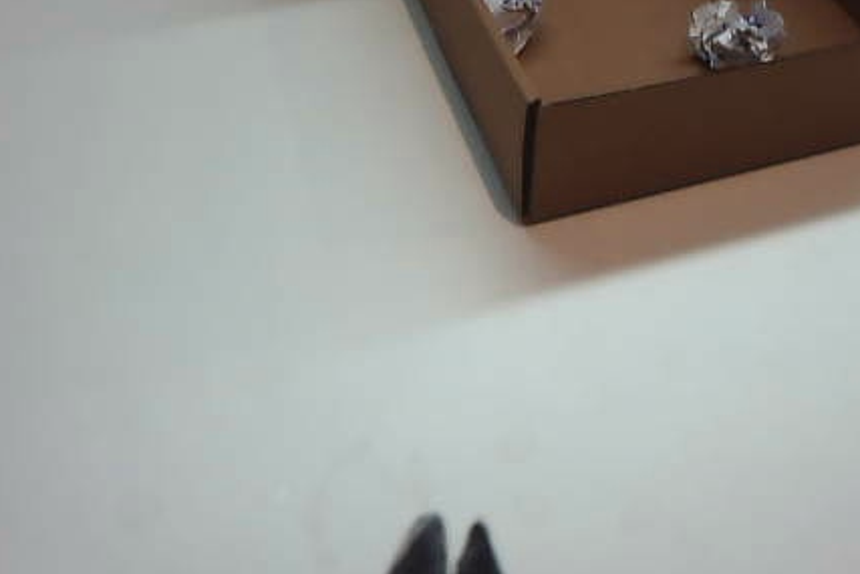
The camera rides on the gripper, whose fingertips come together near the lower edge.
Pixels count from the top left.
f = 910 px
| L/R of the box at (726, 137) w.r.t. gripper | right |
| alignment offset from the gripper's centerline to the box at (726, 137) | right 78 mm, down 75 mm |
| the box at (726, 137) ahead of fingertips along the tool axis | 257 mm |
